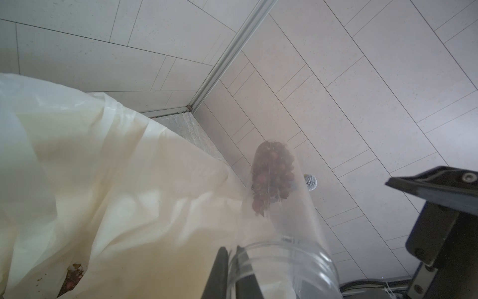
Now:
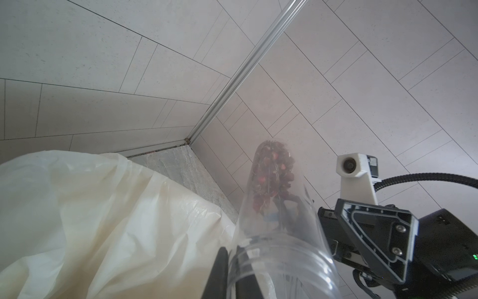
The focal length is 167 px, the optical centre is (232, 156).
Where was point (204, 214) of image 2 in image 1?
[209, 172]
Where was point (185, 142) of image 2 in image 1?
[187, 109]
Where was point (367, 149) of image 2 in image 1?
[385, 115]
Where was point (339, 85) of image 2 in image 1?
[362, 39]
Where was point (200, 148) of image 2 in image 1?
[202, 115]
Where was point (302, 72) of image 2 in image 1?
[319, 24]
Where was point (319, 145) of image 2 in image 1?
[331, 111]
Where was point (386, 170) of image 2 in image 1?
[403, 138]
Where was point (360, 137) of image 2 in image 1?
[379, 101]
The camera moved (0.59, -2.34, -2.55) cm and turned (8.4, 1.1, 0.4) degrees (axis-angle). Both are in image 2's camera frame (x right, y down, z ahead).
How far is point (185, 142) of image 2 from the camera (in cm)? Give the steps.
Same point in image 1: (187, 109)
Lens distortion: small
With the camera's turn undone = (187, 109) rotated by (-8.4, -1.1, -0.4) degrees = (185, 135)
Disparity in y = 135 - 142 = -7 px, too small to triangulate
Depth by eye: about 78.0 cm
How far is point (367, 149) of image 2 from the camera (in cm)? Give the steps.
Same point in image 1: (385, 115)
Lens distortion: small
With the camera's turn undone = (385, 115) rotated by (-8.4, -1.1, -0.4) degrees = (375, 140)
Disparity in y = 140 - 149 = -9 px, too small to triangulate
Depth by eye: about 54.7 cm
